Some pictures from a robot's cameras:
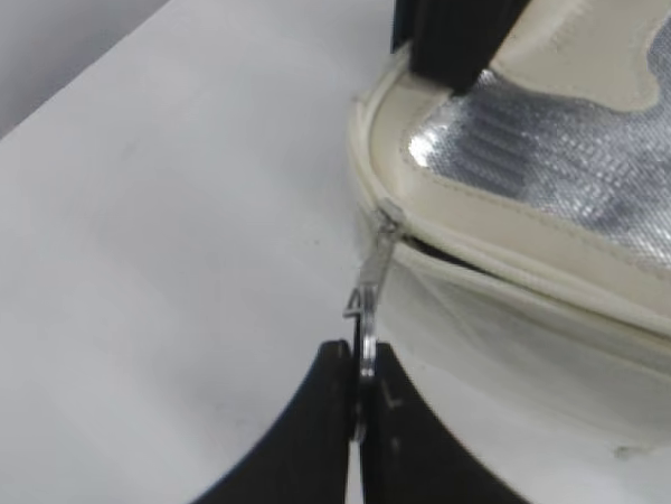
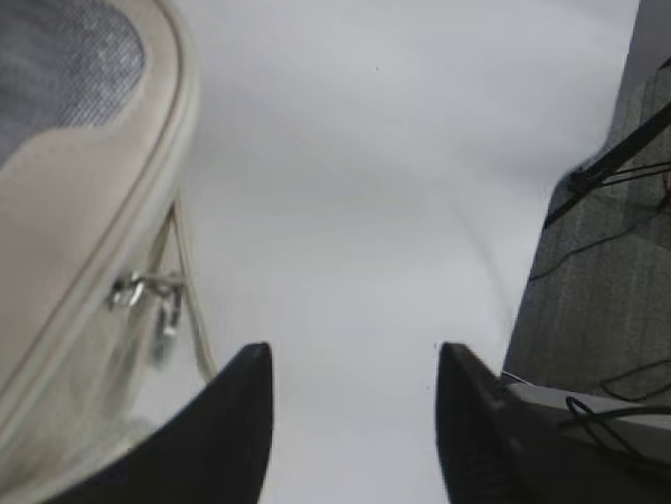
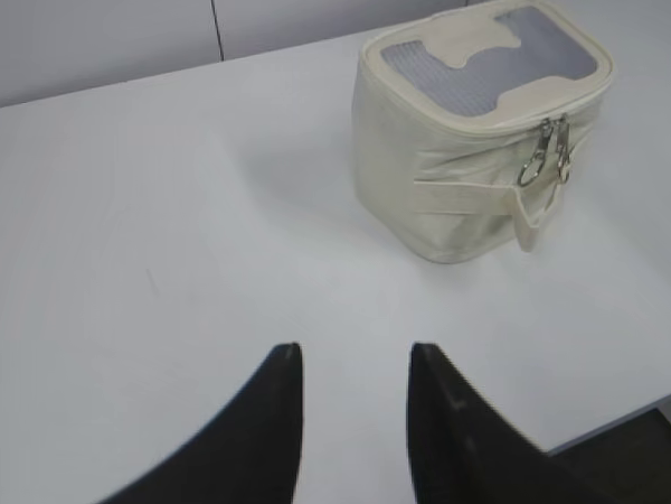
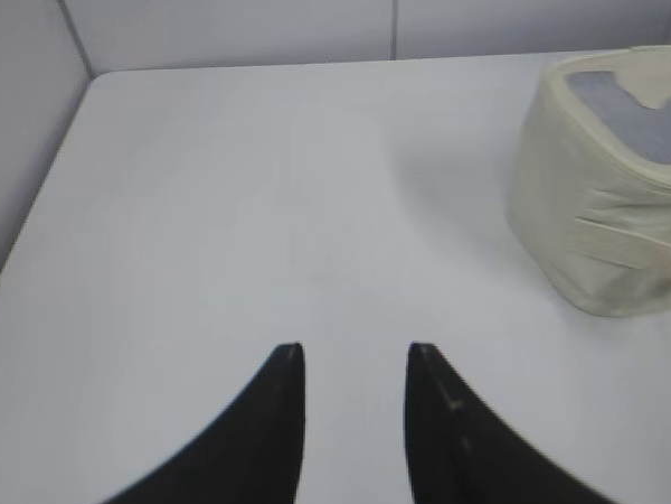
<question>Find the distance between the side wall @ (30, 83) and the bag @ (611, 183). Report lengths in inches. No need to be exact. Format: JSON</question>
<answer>{"answer_in": 21}</answer>
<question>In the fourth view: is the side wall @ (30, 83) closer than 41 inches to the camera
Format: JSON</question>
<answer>{"answer": true}</answer>
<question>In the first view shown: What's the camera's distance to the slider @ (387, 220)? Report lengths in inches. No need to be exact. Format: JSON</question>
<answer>{"answer_in": 5}</answer>
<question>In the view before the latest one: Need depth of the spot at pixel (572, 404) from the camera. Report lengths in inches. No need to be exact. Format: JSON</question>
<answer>{"answer_in": 15}</answer>
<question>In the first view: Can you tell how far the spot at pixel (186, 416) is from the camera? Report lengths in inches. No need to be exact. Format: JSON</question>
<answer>{"answer_in": 11}</answer>
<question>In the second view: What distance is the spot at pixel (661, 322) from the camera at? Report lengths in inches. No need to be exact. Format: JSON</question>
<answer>{"answer_in": 47}</answer>
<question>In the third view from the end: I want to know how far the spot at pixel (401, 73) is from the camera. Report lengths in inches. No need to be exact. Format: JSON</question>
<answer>{"answer_in": 13}</answer>
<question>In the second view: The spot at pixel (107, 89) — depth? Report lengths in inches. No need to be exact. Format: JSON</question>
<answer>{"answer_in": 5}</answer>
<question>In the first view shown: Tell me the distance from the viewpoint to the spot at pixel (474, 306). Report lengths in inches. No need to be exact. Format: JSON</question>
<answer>{"answer_in": 6}</answer>
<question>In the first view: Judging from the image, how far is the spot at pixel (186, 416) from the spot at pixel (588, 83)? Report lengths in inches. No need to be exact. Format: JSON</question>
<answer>{"answer_in": 9}</answer>
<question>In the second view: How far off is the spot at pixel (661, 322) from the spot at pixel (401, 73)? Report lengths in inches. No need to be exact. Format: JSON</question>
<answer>{"answer_in": 44}</answer>
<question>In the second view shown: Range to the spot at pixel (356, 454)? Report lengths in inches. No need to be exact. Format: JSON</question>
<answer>{"answer_in": 10}</answer>
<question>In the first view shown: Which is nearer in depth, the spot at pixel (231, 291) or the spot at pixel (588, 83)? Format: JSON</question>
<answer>{"answer": "spot at pixel (588, 83)"}</answer>
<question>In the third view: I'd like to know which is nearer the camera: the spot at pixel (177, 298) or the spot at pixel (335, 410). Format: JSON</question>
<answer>{"answer": "spot at pixel (335, 410)"}</answer>
